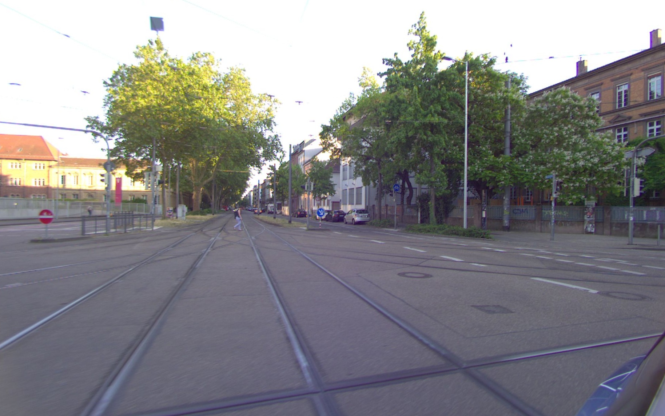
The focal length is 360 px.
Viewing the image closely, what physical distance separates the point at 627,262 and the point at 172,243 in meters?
15.8

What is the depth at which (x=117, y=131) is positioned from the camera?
2991 cm

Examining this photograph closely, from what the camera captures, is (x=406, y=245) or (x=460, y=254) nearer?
(x=460, y=254)

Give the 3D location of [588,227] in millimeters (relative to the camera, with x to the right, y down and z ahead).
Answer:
(15733, 1139, 22642)

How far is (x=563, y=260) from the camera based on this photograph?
430 inches

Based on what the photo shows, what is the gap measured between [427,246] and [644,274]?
6.58 m

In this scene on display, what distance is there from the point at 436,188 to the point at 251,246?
14649mm

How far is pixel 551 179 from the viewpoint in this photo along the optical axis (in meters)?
22.6

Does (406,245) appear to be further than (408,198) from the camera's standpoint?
No

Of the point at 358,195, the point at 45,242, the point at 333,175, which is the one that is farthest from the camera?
the point at 333,175

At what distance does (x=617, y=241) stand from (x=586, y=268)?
11833 mm

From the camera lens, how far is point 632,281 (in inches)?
311

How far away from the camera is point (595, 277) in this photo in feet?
27.2

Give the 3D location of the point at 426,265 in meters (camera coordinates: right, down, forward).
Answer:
(2.54, 1.49, 9.86)

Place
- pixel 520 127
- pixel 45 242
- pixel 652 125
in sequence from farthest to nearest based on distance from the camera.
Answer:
pixel 652 125
pixel 520 127
pixel 45 242

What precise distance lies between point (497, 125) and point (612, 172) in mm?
7124

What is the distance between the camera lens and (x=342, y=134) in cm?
3191

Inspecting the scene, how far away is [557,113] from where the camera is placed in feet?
78.3

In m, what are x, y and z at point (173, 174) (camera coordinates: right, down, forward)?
(-18.14, -3.67, 40.75)

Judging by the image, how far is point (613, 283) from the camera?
7.54m

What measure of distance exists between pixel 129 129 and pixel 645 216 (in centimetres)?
3586

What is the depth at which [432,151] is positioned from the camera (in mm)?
23777

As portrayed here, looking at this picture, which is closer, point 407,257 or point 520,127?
point 407,257
